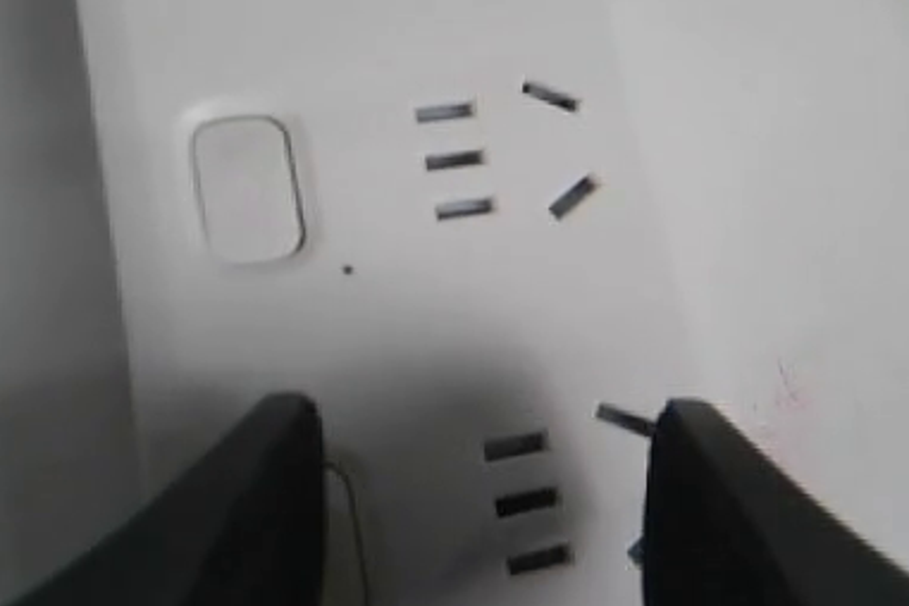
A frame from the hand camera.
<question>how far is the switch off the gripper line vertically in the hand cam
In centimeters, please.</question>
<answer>0.7 cm down.</answer>
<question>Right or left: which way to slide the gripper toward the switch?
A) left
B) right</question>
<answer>A) left</answer>
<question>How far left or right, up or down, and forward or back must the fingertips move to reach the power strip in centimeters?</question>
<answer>0.6 cm left, 1.6 cm up and 2.7 cm forward.</answer>
